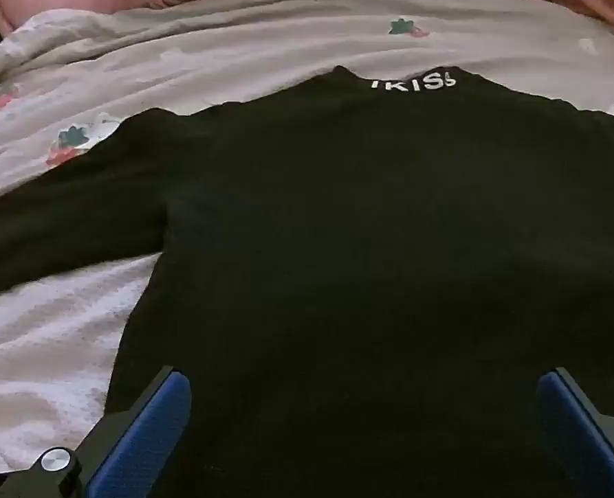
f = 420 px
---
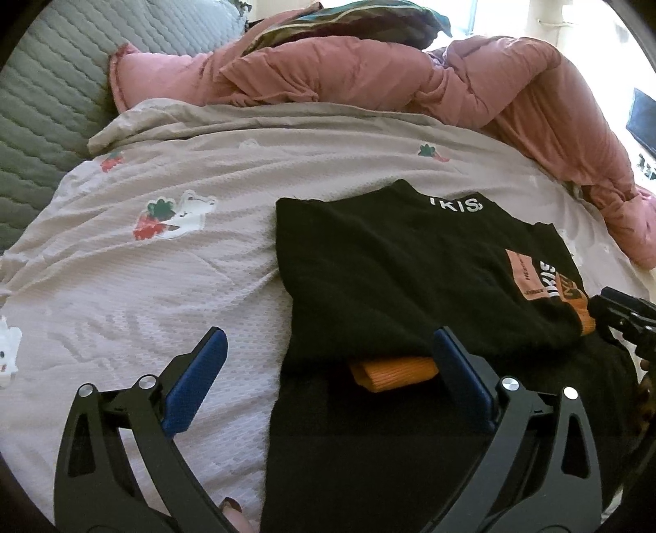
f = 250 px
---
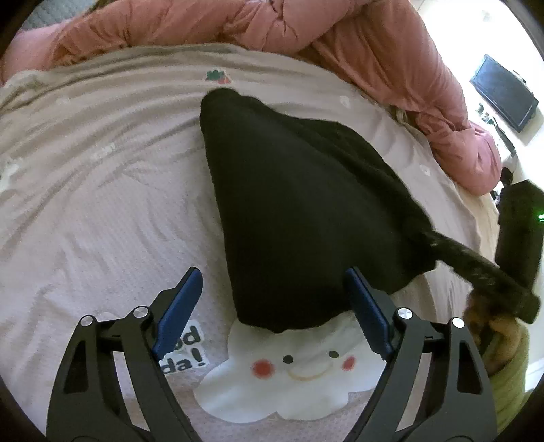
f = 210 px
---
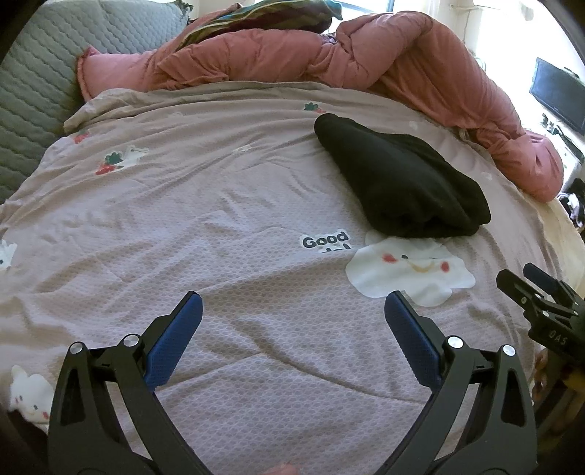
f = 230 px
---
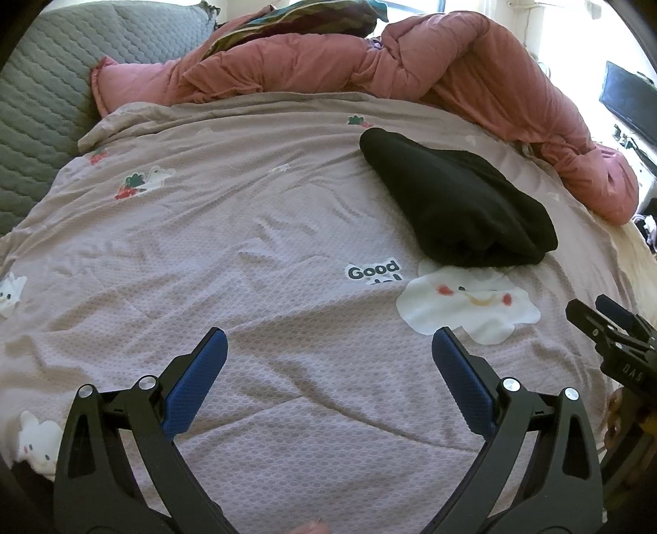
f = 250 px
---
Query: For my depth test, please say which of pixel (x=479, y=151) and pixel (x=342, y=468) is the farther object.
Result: Comparing pixel (x=342, y=468) and pixel (x=479, y=151), the more distant object is pixel (x=479, y=151).
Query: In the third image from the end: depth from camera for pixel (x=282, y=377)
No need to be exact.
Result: Along the camera's viewing axis, pixel (x=282, y=377) is 11 cm out.
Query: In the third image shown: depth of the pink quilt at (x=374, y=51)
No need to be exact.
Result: Measured from the camera, the pink quilt at (x=374, y=51) is 36 cm away.
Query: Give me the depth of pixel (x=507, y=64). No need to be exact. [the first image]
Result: Looking through the camera, pixel (x=507, y=64) is about 43 cm away.
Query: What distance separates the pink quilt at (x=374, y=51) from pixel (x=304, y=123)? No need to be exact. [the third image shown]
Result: Taking depth into account, the pink quilt at (x=374, y=51) and pixel (x=304, y=123) are 41 cm apart.
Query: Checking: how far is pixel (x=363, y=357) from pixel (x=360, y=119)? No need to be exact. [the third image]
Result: Taking depth into account, pixel (x=363, y=357) and pixel (x=360, y=119) are 43 cm apart.
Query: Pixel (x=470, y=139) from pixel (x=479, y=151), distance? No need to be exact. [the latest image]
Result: The 3D distance between pixel (x=470, y=139) and pixel (x=479, y=151) comes to 6 cm.
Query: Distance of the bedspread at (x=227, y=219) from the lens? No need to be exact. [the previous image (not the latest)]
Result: The bedspread at (x=227, y=219) is at a depth of 22 cm.
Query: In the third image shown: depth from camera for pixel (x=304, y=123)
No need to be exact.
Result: Along the camera's viewing axis, pixel (x=304, y=123) is 22 cm out.
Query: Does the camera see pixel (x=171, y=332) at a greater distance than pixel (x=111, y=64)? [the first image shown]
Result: Nope
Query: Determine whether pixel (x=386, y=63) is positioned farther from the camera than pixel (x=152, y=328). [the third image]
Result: Yep
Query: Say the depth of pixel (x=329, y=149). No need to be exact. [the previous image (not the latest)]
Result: Pixel (x=329, y=149) has a depth from the camera of 32 cm.
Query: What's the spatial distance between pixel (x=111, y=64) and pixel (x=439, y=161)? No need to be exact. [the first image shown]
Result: A string stretched from pixel (x=111, y=64) to pixel (x=439, y=161) would measure 46 cm.
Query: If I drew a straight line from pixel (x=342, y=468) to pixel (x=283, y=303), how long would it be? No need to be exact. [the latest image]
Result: Pixel (x=342, y=468) and pixel (x=283, y=303) are 12 cm apart.
